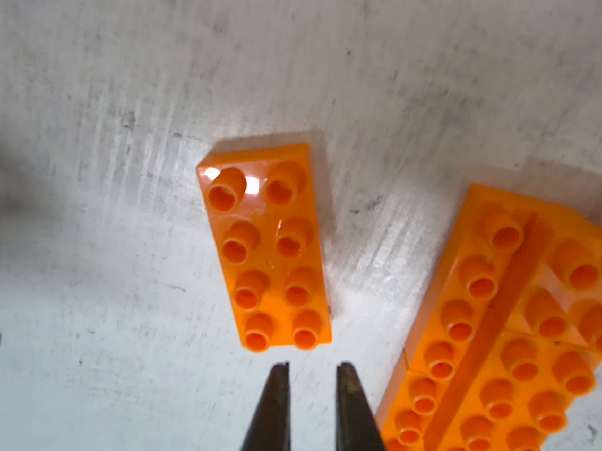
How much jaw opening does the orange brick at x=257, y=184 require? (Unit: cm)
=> 3.0 cm
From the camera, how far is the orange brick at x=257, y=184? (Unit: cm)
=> 9.9 cm
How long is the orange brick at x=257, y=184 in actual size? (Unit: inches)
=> 2.4 in
